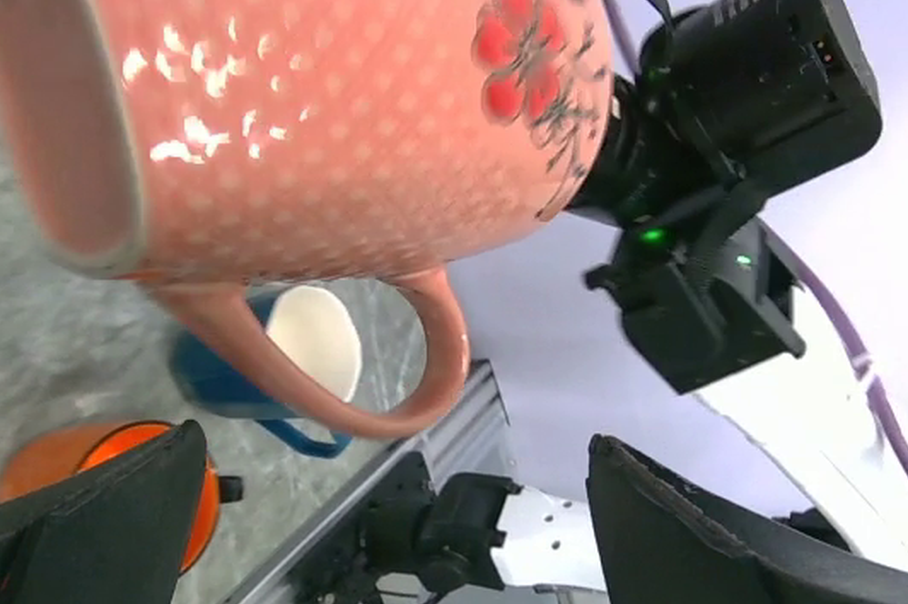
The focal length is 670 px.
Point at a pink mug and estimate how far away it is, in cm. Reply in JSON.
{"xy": [227, 121], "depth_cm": 9.1}
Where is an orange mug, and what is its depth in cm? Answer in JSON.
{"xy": [60, 454], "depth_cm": 33.3}
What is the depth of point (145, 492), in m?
0.118
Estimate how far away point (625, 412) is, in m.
0.762
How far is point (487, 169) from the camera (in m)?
0.123
